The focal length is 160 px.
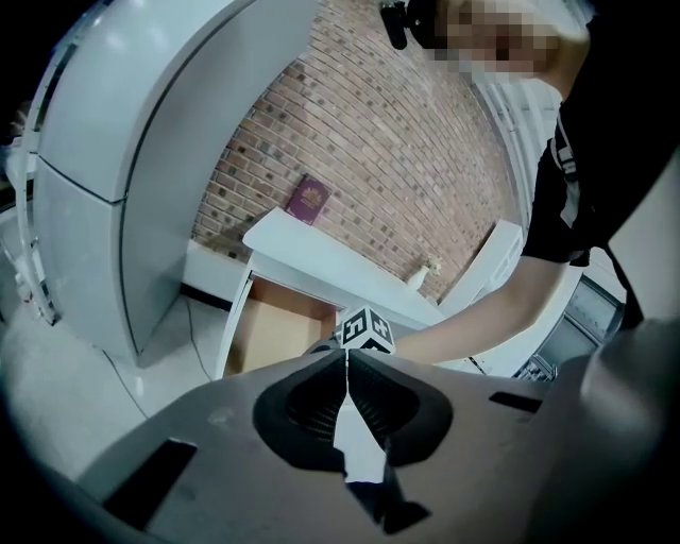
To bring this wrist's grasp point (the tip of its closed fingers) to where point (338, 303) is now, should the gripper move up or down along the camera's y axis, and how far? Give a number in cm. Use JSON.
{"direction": "down", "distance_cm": 3.5}

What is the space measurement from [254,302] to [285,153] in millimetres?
698

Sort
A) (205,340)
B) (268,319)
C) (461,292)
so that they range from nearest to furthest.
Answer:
(268,319) < (205,340) < (461,292)

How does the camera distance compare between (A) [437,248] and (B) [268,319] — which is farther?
(A) [437,248]

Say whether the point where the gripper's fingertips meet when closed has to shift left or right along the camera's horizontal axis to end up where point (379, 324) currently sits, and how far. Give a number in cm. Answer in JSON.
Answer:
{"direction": "right", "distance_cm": 4.9}

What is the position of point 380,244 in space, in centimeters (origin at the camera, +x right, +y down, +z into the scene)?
(24.6, -19.2, 106.7)

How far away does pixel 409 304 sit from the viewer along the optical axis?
72.8 centimetres

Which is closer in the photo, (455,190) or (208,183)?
(208,183)

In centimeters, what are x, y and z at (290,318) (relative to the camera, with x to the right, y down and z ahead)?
(-17.8, 14.9, 50.5)

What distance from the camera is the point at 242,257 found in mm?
827

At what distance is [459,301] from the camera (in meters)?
1.41

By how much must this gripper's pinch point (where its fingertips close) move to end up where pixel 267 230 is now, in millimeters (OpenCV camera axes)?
(-211, -167, 282)

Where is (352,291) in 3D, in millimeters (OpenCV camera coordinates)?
(19, 48, 407)

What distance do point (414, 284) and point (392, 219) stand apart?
534mm

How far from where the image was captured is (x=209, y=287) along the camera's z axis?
2.602 feet

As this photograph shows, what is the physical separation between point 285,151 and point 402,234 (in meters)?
0.88

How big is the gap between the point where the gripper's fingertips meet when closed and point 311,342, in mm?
444

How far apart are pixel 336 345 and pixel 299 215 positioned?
2.246 feet

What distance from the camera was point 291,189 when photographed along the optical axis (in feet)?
2.44

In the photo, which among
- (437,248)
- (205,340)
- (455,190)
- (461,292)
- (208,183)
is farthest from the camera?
(461,292)

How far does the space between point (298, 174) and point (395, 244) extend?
0.77m

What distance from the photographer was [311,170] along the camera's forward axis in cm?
72.7

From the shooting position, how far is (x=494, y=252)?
4.118 feet

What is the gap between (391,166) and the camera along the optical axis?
82.3cm

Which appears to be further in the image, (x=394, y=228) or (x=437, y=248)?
(x=437, y=248)

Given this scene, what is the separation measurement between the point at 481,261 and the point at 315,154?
1.74 meters

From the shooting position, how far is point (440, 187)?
97.8cm
